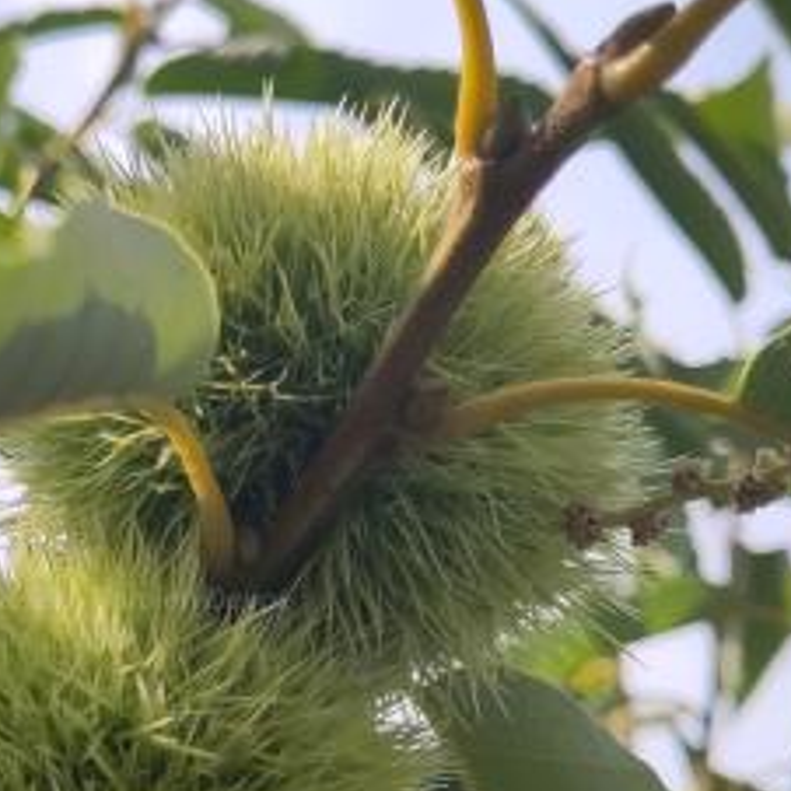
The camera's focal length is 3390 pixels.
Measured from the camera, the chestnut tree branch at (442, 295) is 31.7 cm away.
